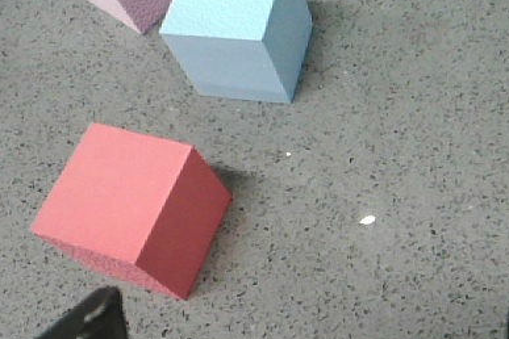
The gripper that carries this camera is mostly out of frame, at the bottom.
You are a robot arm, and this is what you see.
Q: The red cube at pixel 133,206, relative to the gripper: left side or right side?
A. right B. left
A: B
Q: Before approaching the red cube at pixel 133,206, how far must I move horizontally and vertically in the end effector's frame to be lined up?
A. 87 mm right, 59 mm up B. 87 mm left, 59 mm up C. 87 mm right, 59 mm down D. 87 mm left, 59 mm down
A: D
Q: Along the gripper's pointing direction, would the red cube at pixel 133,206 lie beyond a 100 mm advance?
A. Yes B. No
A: A
